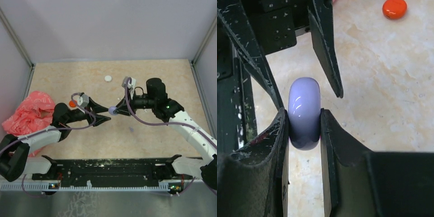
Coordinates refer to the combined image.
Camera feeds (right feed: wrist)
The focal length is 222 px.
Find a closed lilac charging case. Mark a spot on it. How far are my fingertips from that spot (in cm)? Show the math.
Where the fingertips would meet: pixel (308, 113), depth: about 14.9 cm
Closed lilac charging case: pixel (304, 110), depth: about 12.8 cm
Forward = object depth - fingertip depth = 12.8 - 14.9 = -2.1 cm
Right of the fingertips: about -0.2 cm
Down from the fingertips: about -0.5 cm
Straight-line distance = sqrt(forward^2 + right^2 + down^2) = sqrt((-2.1)^2 + (-0.2)^2 + (-0.5)^2) = 2.2 cm
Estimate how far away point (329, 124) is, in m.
0.113
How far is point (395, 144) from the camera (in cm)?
36.5
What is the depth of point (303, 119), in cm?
12.8
